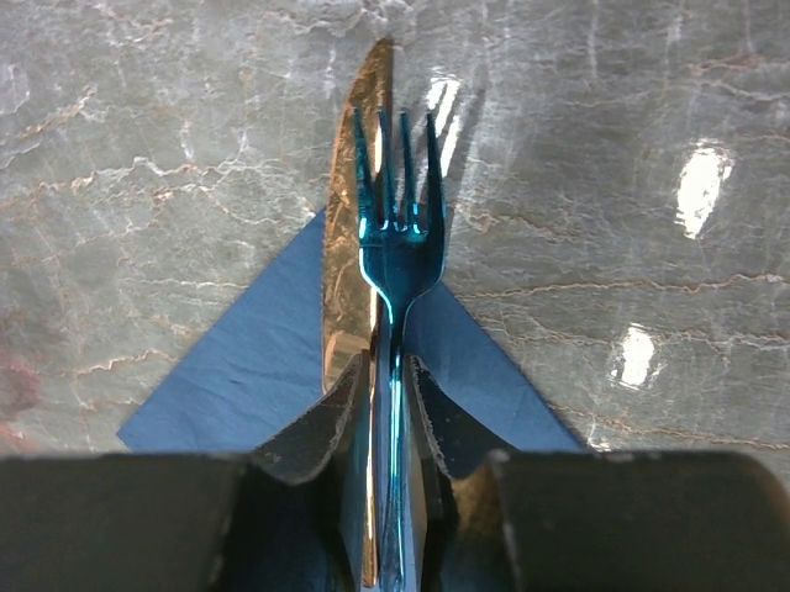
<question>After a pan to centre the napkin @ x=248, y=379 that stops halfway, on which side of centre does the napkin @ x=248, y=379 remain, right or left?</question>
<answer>left</answer>
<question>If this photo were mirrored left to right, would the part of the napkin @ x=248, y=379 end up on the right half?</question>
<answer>yes</answer>
